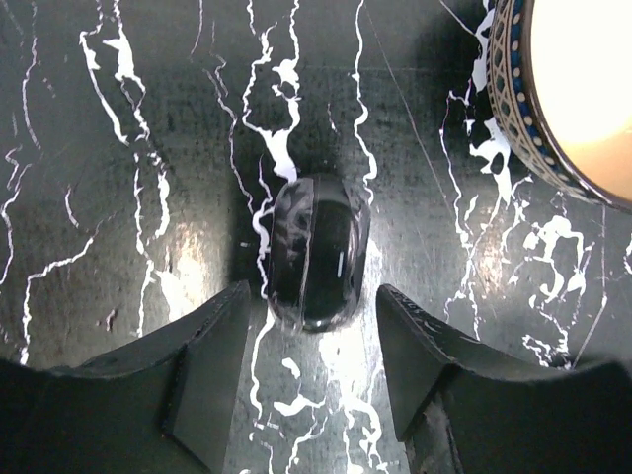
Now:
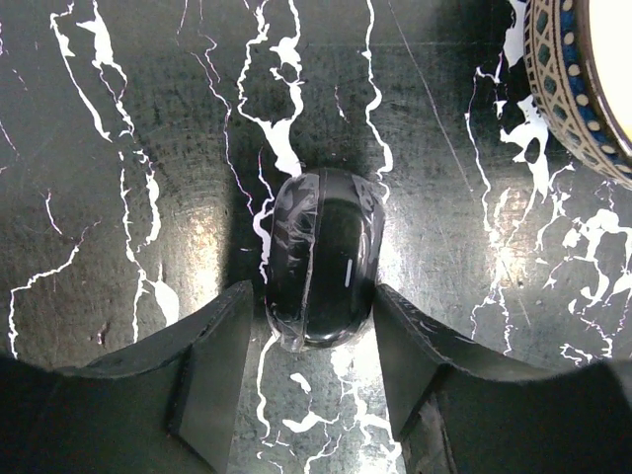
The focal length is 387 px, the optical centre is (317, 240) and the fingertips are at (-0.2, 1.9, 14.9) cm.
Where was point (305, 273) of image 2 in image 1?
[303, 265]
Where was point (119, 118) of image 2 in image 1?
[137, 124]
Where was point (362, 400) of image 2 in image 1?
[347, 385]
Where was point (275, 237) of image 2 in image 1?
[275, 233]
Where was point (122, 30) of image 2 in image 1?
[144, 48]
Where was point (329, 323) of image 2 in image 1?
[323, 310]
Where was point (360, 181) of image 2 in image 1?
[349, 184]
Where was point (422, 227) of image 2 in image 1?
[401, 228]
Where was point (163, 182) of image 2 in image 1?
[173, 182]
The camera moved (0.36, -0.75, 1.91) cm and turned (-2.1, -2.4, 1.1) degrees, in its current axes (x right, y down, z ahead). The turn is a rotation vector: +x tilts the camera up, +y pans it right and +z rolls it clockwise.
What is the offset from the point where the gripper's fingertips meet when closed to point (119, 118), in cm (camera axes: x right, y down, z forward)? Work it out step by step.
Same point in image 1: (137, 124)
Lens distortion: small
Without the rotation = (137, 124) rotated by (2.1, 2.4, -1.1) degrees = (152, 114)
Shift in x = 152 - 119 = 33 px
Pixels from centre = 152 - 317 = -165 px
Depth = (focal length × move right - pixels from centre × move ahead) / shift = (387 × 0.36 - (-165) × 1.91) / 33 = (139.32 - (-315.15)) / 33 = 454.47 / 33 = 13.8 cm
Right of the camera = (x - centre x) × depth / focal length = (119 - 317) × 13.8 / 387 = -7.1 cm
Down from the camera = (y - centre y) × depth / focal length = (118 - 240) × 13.8 / 387 = -4.4 cm
Offset = (right, down, depth) - fingertips = (-7.1, -4.4, 13.8) - (-0.2, 1.9, 14.9) = (-6.9, -6.3, -1.1) cm
Is that point where the fingertips would close? no
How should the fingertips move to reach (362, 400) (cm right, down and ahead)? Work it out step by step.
Same point in image 1: (347, 385)
Lens distortion: small
Without the rotation = (347, 385) rotated by (2.1, 2.4, -1.1) degrees = (366, 369)
Shift in y = 369 - 400 = -31 px
Pixels from centre = 369 - 240 = 129 px
Depth = (focal length × move down - pixels from centre × move ahead) / shift = (387 × (-0.75) - 129 × 1.91) / (-31) = (-290.25 - 246.39) / (-31) = -536.64 / (-31) = 17.3 cm
Right of the camera = (x - centre x) × depth / focal length = (362 - 317) × 17.3 / 387 = 2.0 cm
Down from the camera = (y - centre y) × depth / focal length = (400 - 240) × 17.3 / 387 = 7.2 cm
Offset = (right, down, depth) - fingertips = (2.0, 7.2, 17.3) - (-0.2, 1.9, 14.9) = (2.2, 5.3, 2.4) cm
Is that point where the fingertips would close? no
